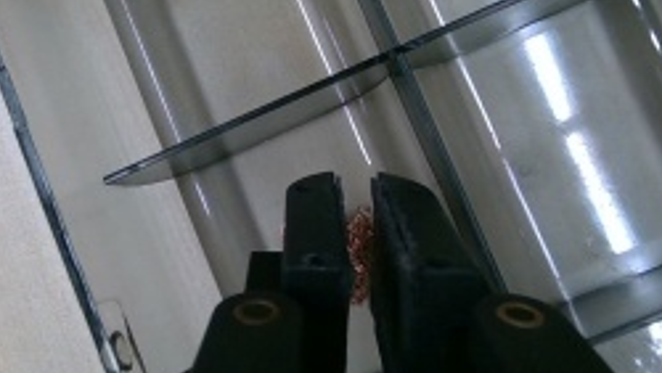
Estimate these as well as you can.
Is the cross dividers at [266, 120] out past 20 centimeters from the camera? Answer: no
Determine whether point [221, 345] is located at a distance greater than 11 centimeters from the camera. Answer: no
i need the depth for point [165, 154]
I need it in cm. No need to be exact. Answer: 11 centimeters
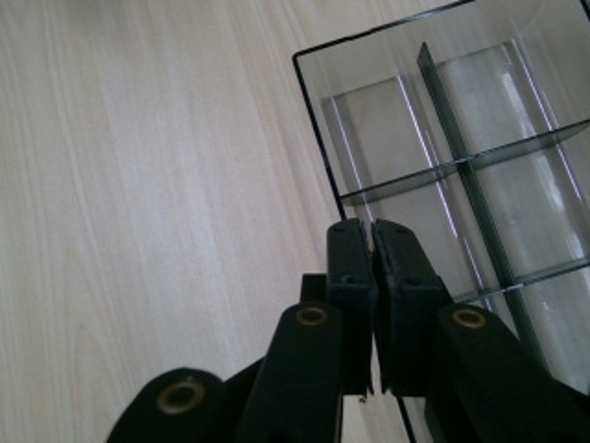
Is the organizer tray at [528, 185] out past 10 centimeters from the camera? Answer: yes
Determine whether point [129, 50] is located at a distance greater than 15 centimeters from the camera. Answer: yes
i need the depth for point [489, 41]
I need it in cm. No need to be exact. Answer: 20 centimeters
